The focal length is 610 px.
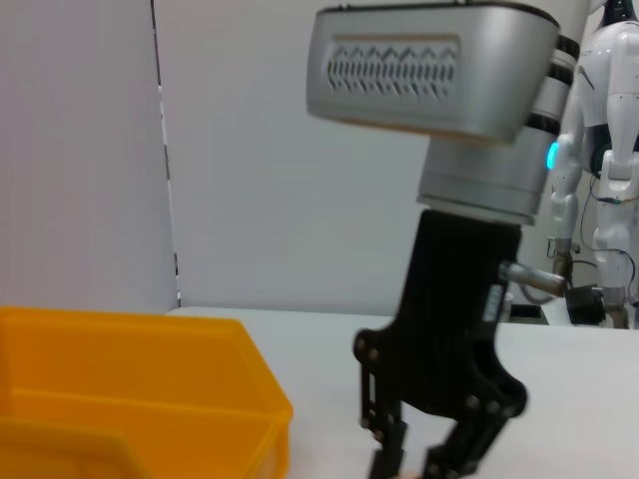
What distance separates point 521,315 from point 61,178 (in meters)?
2.471

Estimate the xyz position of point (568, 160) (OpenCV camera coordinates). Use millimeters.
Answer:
(911, -293, 2184)

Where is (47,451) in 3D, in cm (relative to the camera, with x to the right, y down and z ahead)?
(-12.3, 9.7, 28.5)

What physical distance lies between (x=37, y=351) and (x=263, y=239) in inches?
14.47

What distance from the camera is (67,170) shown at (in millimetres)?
578

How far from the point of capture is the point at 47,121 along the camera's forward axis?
54.9 centimetres

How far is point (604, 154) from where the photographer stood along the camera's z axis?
1.761 m

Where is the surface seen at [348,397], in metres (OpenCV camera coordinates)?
(0.032, 0.138, 0.539)

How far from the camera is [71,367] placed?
42.6 centimetres

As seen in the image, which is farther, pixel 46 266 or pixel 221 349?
pixel 46 266

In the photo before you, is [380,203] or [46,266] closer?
[46,266]

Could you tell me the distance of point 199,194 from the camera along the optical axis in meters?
0.770

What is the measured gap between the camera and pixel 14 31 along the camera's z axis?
1.668 ft

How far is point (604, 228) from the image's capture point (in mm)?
1746

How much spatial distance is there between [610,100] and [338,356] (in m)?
1.473

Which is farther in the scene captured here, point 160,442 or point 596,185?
point 596,185

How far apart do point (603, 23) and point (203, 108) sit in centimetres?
155.1

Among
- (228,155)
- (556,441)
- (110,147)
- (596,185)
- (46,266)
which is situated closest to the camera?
(556,441)

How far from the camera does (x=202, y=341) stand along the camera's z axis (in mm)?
398

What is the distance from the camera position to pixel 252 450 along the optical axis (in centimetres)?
40.0

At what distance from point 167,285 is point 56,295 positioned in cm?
22.0

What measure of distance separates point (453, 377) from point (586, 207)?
88.37 inches

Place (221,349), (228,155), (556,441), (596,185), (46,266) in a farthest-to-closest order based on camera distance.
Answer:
(596,185) → (228,155) → (46,266) → (556,441) → (221,349)
